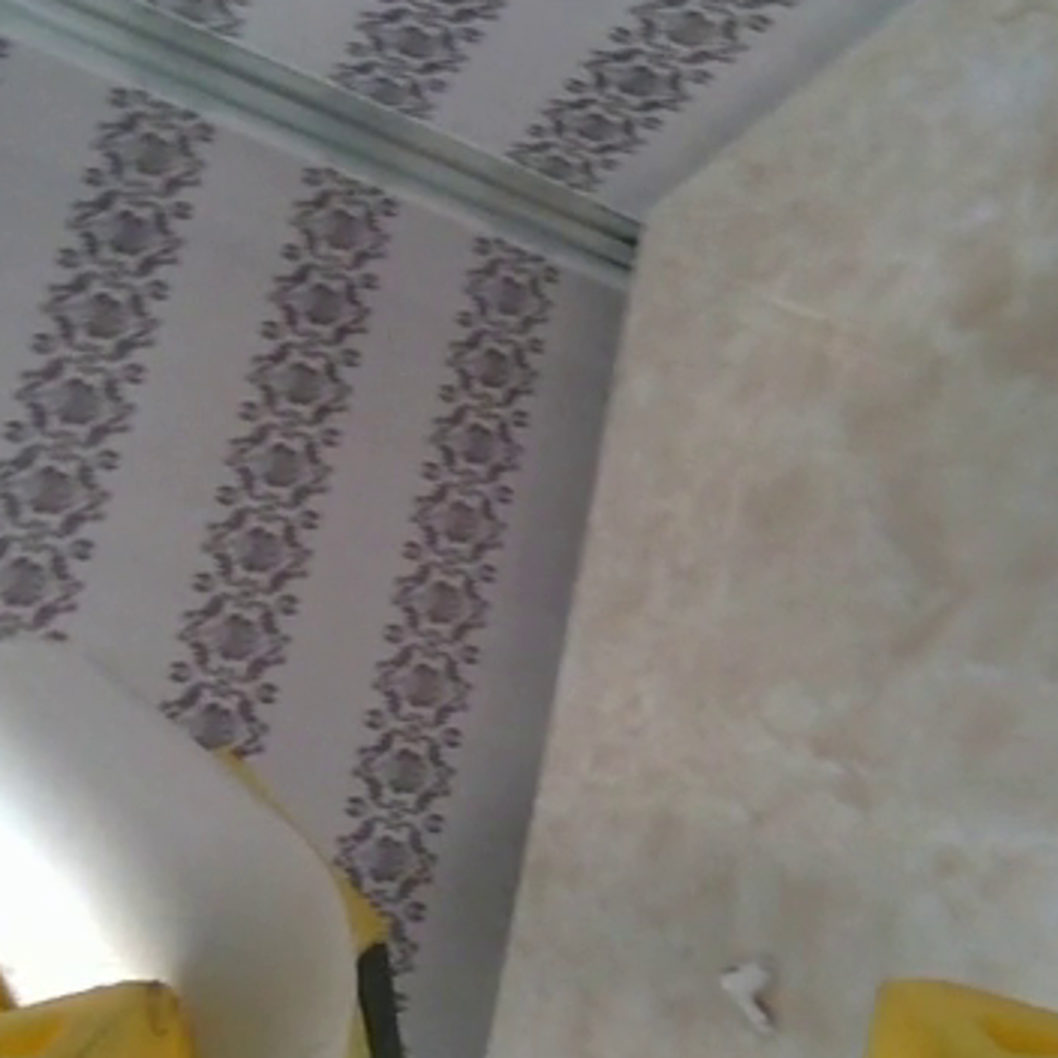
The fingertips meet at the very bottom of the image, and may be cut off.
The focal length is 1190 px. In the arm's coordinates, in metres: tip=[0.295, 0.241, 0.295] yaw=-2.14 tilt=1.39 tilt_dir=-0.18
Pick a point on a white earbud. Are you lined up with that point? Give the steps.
White earbud: at (746, 990)
Spot straight below the gripper: right of the image
Offset right in the image ≈ -0.322 m
Offset up in the image ≈ 0.161 m
Image right, in the arm's axes = (cos(yaw), sin(yaw)) = (cos(-2.14), sin(-2.14)) = (-0.539, -0.842)
Image up, in the arm's axes = (-sin(yaw), cos(yaw)) = (0.842, -0.539)
Move = offset right * image right + offset up * image up = -0.322 * (-0.539, -0.842) + 0.161 * (0.842, -0.539) = (0.309, 0.184) m
Goal = tip + move = (0.295, 0.241) + (0.309, 0.184) = (0.604, 0.425) m
Distance to move = sqrt(0.309^2 + 0.184^2) = 0.360 m
Lined up (within 0.02 m)? 0.360 >= 0.02, so no
